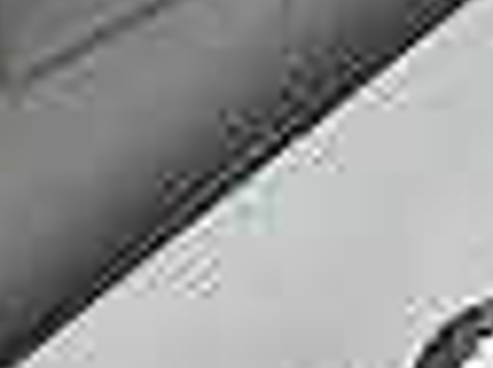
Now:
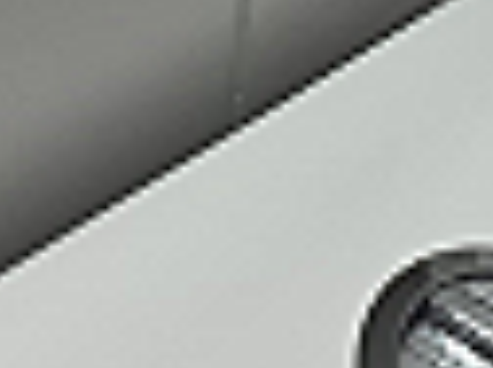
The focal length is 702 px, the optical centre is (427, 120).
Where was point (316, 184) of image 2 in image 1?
[358, 218]
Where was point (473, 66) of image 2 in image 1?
out of view
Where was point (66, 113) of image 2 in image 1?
[122, 157]
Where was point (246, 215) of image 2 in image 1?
[294, 255]
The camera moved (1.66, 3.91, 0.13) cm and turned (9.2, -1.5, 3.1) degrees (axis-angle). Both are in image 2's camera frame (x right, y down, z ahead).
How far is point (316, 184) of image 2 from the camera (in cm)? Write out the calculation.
Match in image 1: (358, 218)
Lens distortion: small
Without the rotation = (358, 218) rotated by (-9.2, 1.5, -3.1) degrees = (383, 339)
Disparity in y = 339 − 184 = 155 px
Pixels from centre = 339 − 120 = 219 px
Depth = (focal length × move down − pixels from centre × move ahead) / disparity = (702 × 3.91 − 219 × 0.13) / 155 = (2744.82 − 28.47) / 155 = 2716.35 / 155 = 17.5 cm
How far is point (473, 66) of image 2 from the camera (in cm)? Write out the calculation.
Match in image 1: out of view, so can't triangulate
Depth by eye ≈ 23.2 cm
